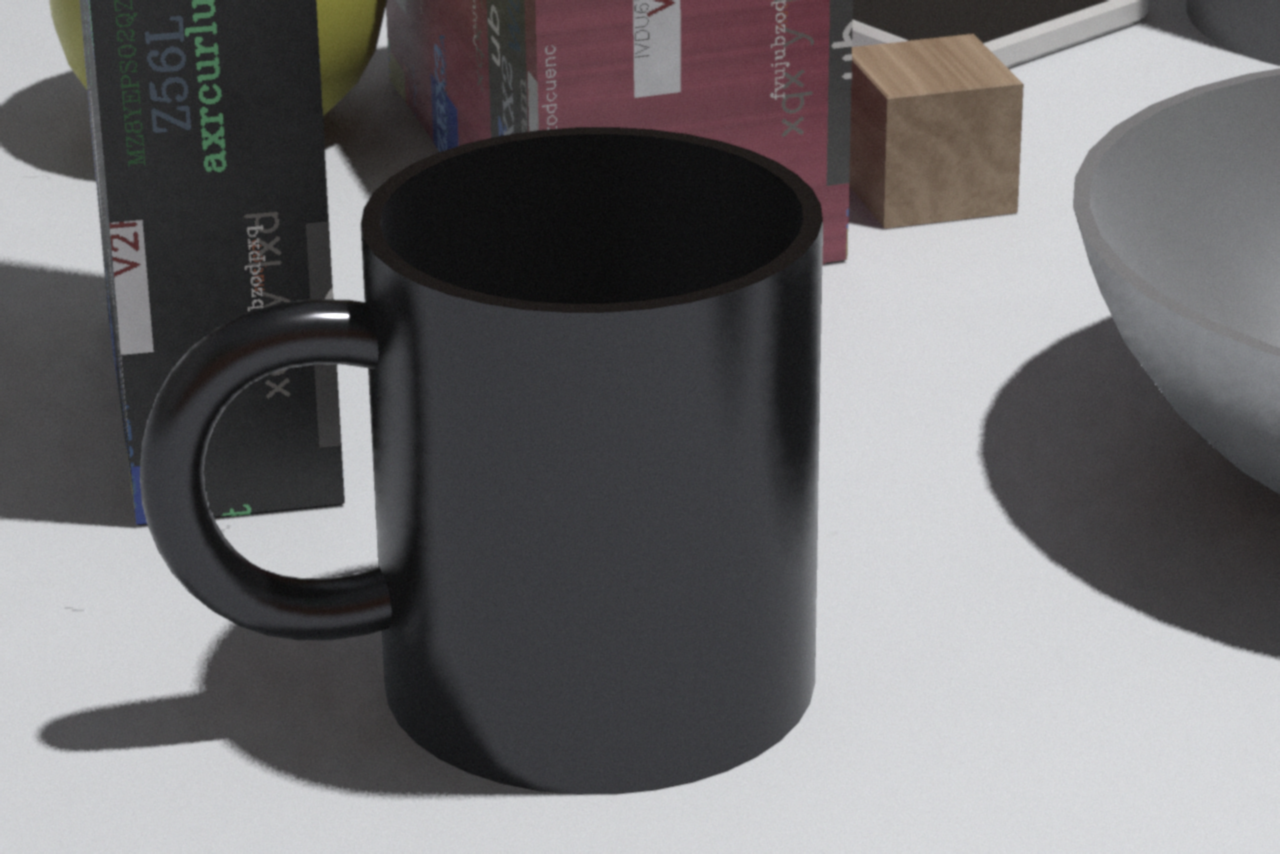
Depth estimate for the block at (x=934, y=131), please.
70.3 centimeters
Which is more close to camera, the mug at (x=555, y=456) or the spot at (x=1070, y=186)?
the mug at (x=555, y=456)
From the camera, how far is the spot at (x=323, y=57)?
72.7 centimeters
